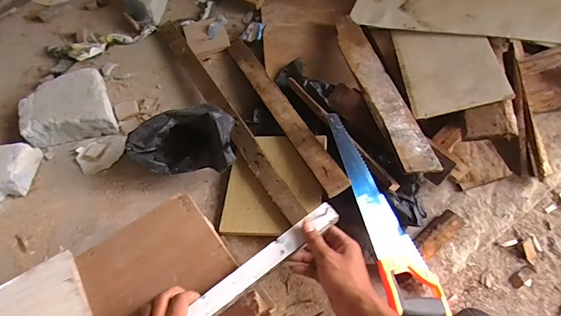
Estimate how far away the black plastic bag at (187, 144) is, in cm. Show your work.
Edges: (125, 142), (230, 137)
Real span: about 22.9 cm
Apparent span = sqrt((230 - 125)^2 + (142 - 137)^2) = 105 px
Focal length: about 380 px
Distance from the camera = focal length * real span / apparent span = 380 * 22.9 / 105 = 82.9 cm
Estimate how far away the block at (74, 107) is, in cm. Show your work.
Edges: (18, 121), (110, 102)
Real span: about 23.2 cm
Apparent span = sqrt((110 - 18)^2 + (121 - 102)^2) = 94 px
Distance from the camera = focal length * real span / apparent span = 380 * 23.2 / 94 = 93.8 cm
